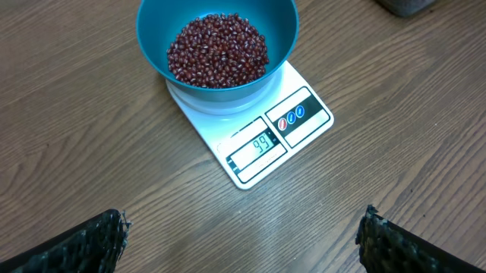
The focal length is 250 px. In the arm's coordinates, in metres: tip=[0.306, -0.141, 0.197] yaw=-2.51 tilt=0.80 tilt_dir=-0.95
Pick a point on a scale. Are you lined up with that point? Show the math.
Scale: at (255, 129)
Where the gripper would land if it went straight down: (241, 225)
Offset right in the image ~ 0.016 m
Offset up in the image ~ 0.111 m
Image right, in the arm's axes = (cos(yaw), sin(yaw)) = (cos(-2.51), sin(-2.51)) = (-0.807, -0.590)
Image up, in the arm's axes = (-sin(yaw), cos(yaw)) = (0.590, -0.807)
Move = offset right * image right + offset up * image up = 0.016 * (-0.807, -0.590) + 0.111 * (0.590, -0.807) = (0.053, -0.099) m
New position = tip + move = (0.306, -0.141) + (0.053, -0.099) = (0.359, -0.240) m
Length of the move = sqrt(0.053**2 + (-0.099)**2) = 0.112 m
Lined up (within 0.02 m)? 0.112 >= 0.02, so no
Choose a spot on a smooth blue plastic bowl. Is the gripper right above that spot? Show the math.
Smooth blue plastic bowl: at (165, 15)
Where the gripper would land if it went straight down: (241, 225)
Offset right in the image ~ -0.092 m
Offset up in the image ~ 0.232 m
Image right, in the arm's axes = (cos(yaw), sin(yaw)) = (cos(-2.51), sin(-2.51)) = (-0.807, -0.590)
Image up, in the arm's axes = (-sin(yaw), cos(yaw)) = (0.590, -0.807)
Move = offset right * image right + offset up * image up = -0.092 * (-0.807, -0.590) + 0.232 * (0.590, -0.807) = (0.211, -0.133) m
New position = tip + move = (0.306, -0.141) + (0.211, -0.133) = (0.517, -0.274) m
Length of the move = sqrt(0.211**2 + (-0.133)**2) = 0.249 m
Lined up (within 0.02 m)? 0.249 >= 0.02, so no
